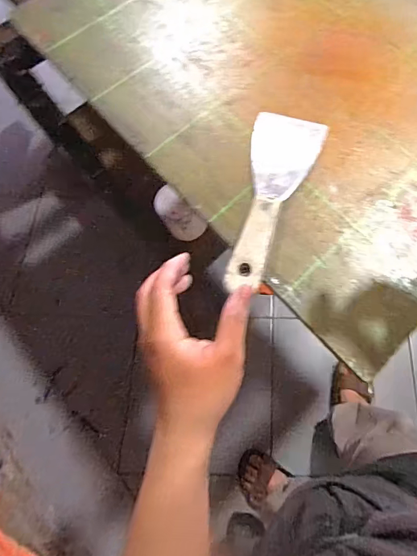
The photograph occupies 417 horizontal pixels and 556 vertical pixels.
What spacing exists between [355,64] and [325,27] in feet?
0.210

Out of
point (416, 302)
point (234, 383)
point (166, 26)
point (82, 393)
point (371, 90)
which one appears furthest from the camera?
point (82, 393)

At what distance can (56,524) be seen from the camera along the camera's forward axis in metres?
1.240

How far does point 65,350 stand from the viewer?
135.5 centimetres

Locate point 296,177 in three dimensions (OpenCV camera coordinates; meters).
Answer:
(0.088, -0.099, 0.399)

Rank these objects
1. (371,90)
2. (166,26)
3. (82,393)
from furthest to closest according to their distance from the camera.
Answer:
1. (82,393)
2. (166,26)
3. (371,90)

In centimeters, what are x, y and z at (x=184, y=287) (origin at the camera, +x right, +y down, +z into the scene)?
(-1.8, 0.5, 36.5)

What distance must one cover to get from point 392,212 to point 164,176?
22.9 centimetres

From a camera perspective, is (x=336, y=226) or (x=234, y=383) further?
(x=336, y=226)

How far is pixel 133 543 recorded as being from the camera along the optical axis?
1.024 ft

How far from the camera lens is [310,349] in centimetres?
36.5

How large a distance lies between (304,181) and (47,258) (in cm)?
117.5

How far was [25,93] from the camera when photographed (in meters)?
0.746

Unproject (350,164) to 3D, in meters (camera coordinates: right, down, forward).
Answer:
(0.145, -0.115, 0.402)

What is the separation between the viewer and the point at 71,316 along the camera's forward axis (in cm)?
137.1

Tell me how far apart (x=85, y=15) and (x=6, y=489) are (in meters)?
1.150

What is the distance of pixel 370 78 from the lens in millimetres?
424

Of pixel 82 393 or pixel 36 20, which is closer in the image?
pixel 36 20

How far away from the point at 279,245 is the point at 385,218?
4.17 inches

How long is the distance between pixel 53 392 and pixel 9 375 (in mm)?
168

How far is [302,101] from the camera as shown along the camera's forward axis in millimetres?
428

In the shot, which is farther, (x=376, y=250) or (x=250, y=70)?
(x=250, y=70)

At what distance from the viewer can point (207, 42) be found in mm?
463
